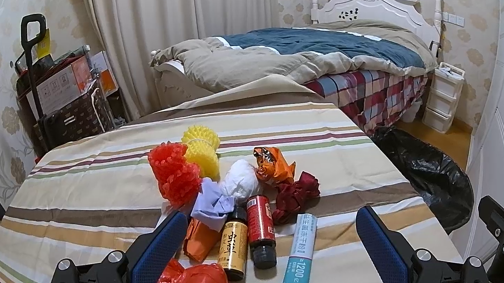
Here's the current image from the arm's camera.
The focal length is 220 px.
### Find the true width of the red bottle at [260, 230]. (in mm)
Around 23 millimeters

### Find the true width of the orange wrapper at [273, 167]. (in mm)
Around 41 millimeters

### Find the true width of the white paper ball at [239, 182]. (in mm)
Around 40 millimeters

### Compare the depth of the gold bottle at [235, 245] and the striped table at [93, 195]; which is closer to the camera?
The gold bottle

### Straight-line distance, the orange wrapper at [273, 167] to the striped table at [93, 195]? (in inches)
Around 10.8 inches

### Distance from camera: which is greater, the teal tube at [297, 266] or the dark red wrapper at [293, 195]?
The dark red wrapper

